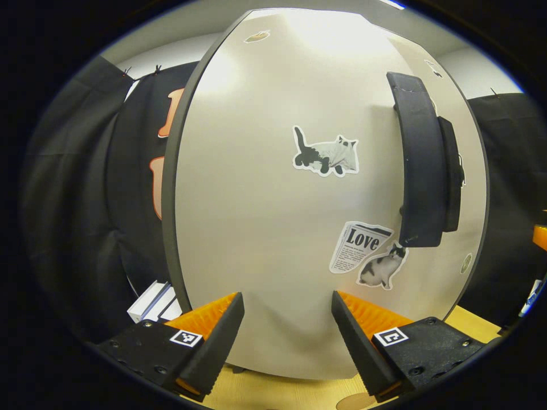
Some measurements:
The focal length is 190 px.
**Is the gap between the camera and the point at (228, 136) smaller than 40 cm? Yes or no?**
yes

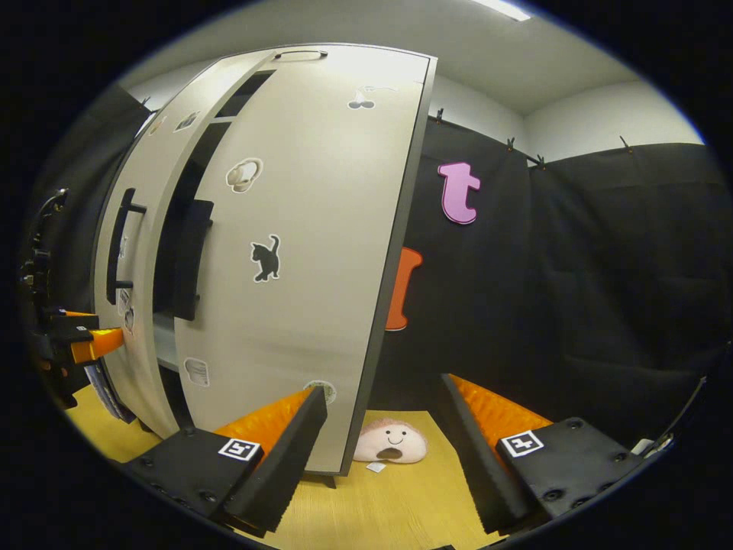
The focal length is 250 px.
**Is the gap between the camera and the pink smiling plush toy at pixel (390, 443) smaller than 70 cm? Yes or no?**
yes

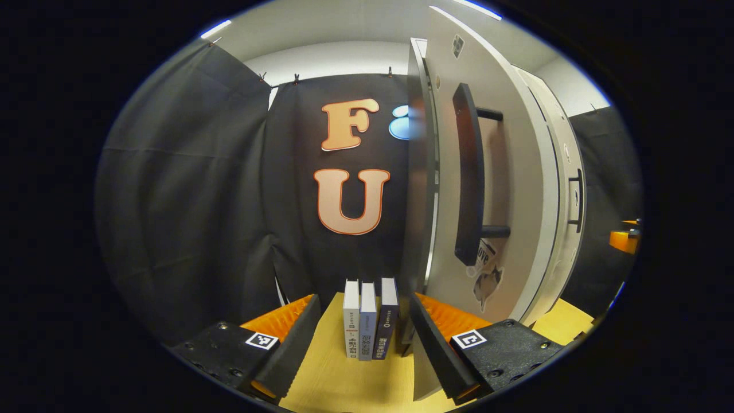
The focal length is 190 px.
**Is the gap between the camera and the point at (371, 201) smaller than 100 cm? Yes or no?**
yes

